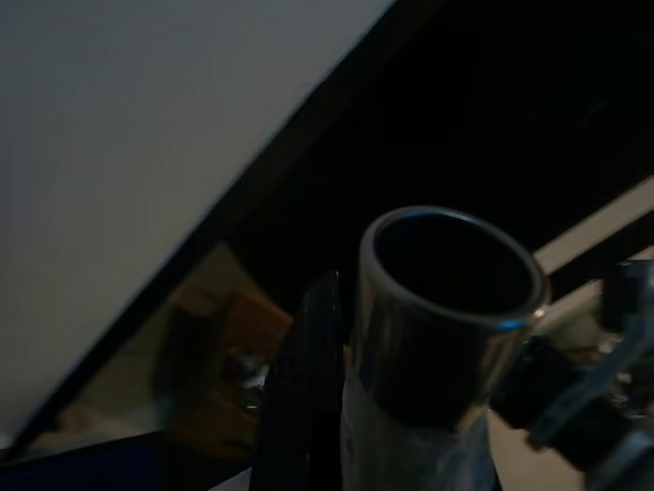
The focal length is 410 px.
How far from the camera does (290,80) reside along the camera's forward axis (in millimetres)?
282

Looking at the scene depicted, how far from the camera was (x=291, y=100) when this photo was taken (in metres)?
0.290

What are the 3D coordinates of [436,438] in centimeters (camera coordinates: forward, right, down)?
(6.3, 1.6, 2.9)

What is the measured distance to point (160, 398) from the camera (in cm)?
83.4

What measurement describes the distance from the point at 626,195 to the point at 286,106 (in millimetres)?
832

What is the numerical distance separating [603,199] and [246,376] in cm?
82.9

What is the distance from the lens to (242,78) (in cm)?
26.7

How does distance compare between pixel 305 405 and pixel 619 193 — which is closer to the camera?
pixel 305 405

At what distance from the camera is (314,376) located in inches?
2.84

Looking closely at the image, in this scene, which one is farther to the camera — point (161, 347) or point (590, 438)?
point (161, 347)

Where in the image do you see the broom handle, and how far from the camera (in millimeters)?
(440, 338), 57 millimeters

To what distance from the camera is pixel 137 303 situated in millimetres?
384

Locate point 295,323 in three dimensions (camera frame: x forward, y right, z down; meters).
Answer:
(0.091, -0.008, 0.017)

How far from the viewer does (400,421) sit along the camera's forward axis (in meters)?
0.062

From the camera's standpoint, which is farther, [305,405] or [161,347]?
[161,347]

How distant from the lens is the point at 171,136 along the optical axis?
0.900ft

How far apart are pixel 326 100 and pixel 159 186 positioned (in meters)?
0.139

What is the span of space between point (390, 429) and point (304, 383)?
17mm
